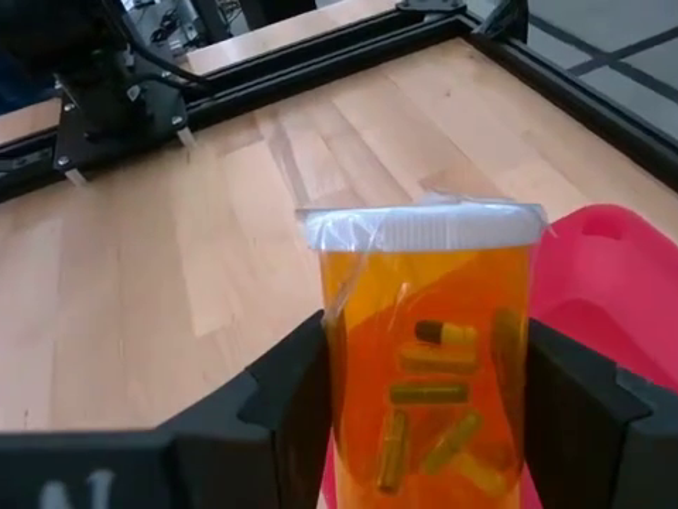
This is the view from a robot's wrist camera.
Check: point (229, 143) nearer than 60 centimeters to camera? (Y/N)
Y

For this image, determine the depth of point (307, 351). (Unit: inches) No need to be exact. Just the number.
3

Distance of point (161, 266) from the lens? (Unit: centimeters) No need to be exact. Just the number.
36

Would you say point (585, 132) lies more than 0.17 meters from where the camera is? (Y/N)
Y

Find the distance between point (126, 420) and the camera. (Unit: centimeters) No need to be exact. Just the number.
28

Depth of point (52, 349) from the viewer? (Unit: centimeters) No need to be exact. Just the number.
33

